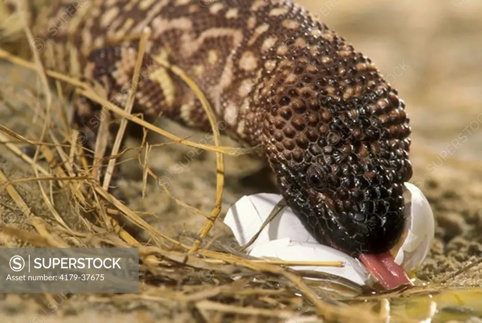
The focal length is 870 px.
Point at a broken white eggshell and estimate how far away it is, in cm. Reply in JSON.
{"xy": [309, 249], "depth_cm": 26.5}
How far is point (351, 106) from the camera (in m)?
0.271
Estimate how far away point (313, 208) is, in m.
0.276
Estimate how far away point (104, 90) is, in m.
0.337
